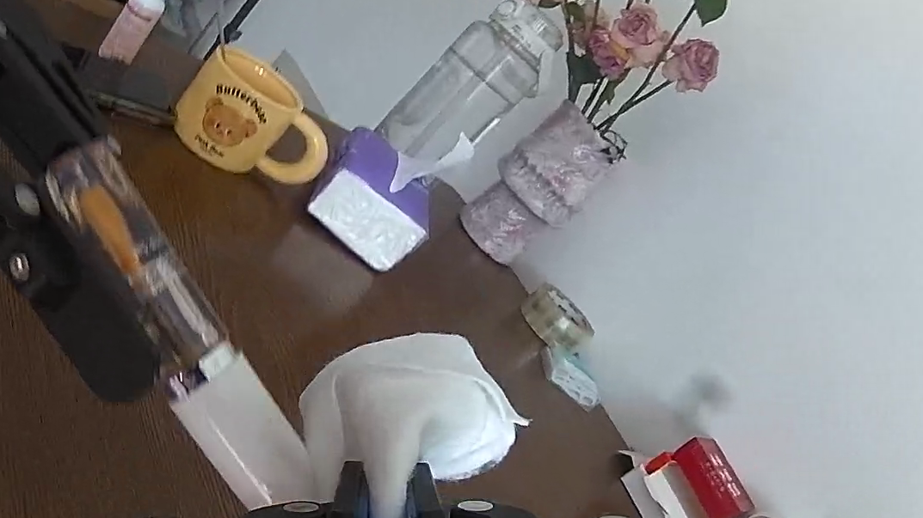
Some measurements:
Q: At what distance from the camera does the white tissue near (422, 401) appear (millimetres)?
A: roughly 144 mm
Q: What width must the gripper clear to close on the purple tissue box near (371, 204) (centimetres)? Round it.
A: roughly 11 cm
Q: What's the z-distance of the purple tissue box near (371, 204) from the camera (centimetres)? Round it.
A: roughly 56 cm
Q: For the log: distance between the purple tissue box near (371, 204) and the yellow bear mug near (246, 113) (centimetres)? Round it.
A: roughly 14 cm
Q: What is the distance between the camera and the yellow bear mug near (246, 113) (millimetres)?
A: roughly 502 mm
